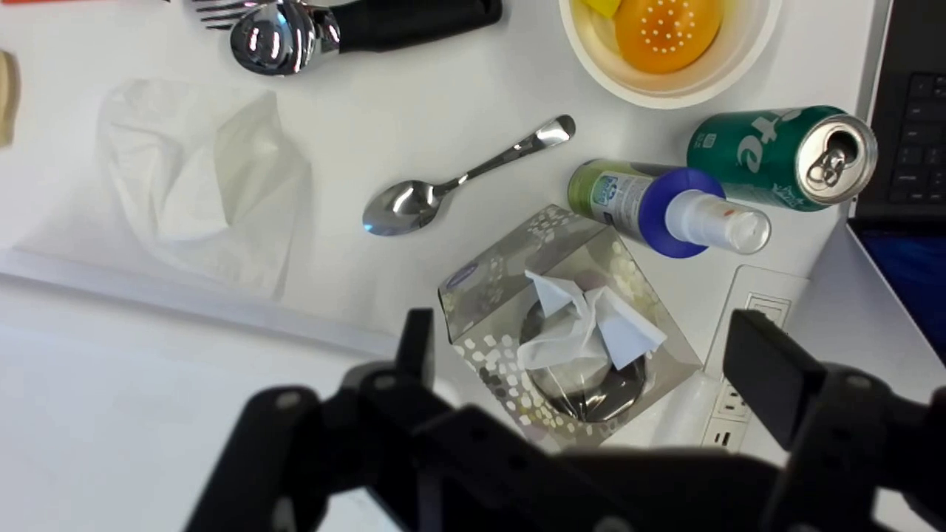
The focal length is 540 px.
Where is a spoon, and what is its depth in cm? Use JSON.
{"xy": [414, 205], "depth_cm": 40.8}
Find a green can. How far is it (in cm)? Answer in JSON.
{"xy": [783, 156], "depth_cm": 32.9}
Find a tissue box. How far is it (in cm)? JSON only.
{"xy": [577, 333], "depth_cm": 28.6}
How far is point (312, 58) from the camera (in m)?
0.361
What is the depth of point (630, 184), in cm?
32.2
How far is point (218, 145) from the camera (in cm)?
34.1
